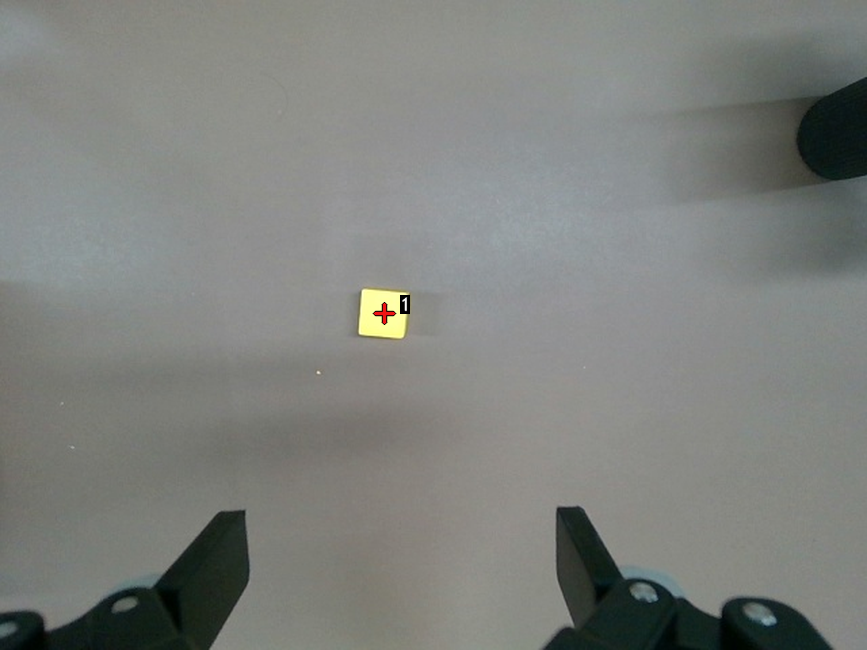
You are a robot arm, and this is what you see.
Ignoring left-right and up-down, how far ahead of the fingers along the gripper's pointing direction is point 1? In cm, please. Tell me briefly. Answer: About 38.8 centimeters, forward only.
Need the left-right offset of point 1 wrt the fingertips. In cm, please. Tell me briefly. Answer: Estimate: 4.0 centimeters to the left.
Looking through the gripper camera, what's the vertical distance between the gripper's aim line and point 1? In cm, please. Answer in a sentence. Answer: Jog 2.9 centimeters up.
